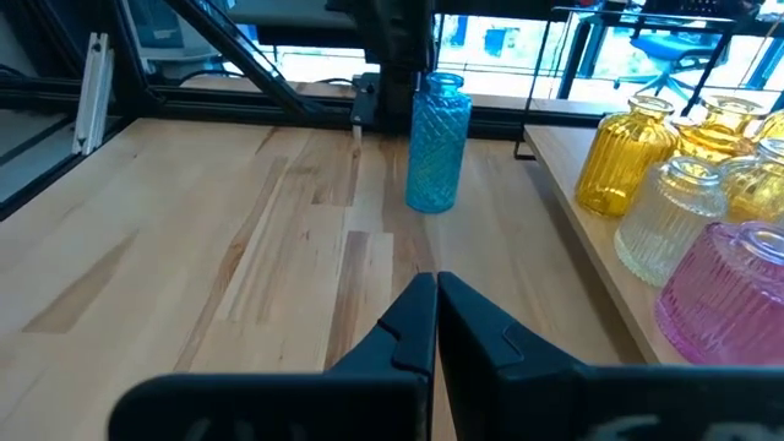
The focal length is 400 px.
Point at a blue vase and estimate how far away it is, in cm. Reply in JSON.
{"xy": [442, 104], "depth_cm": 35.2}
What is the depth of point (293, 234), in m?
0.376
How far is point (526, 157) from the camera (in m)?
0.529
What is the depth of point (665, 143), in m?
0.310
